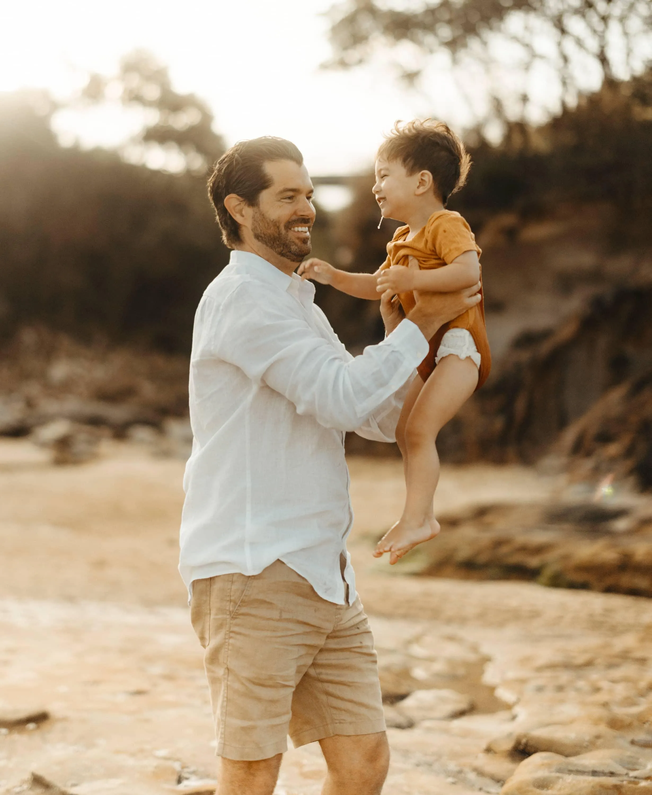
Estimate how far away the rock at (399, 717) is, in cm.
375.2
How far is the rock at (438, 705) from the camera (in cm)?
395.1
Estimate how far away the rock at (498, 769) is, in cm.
321.7
